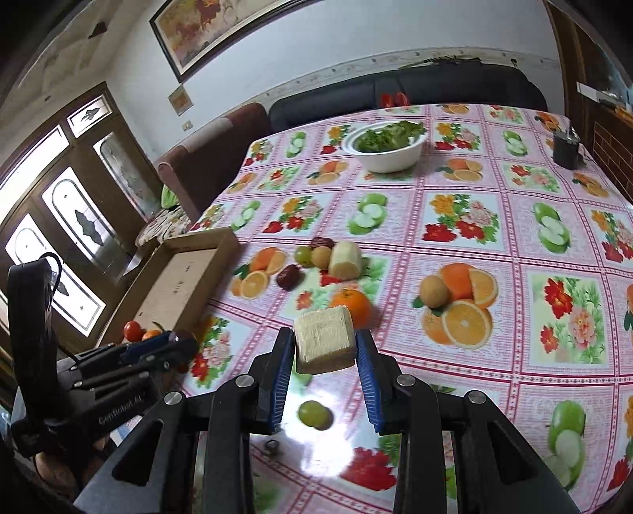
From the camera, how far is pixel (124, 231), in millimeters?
Approx. 2346 mm.
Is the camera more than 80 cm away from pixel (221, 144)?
Yes.
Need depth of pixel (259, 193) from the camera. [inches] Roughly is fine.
Approx. 19 in.
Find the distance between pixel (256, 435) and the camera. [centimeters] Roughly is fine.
Approx. 17 cm.
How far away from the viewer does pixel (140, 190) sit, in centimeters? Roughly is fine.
Approx. 249 cm.
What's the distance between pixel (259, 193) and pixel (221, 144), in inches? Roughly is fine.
Approx. 49 in.
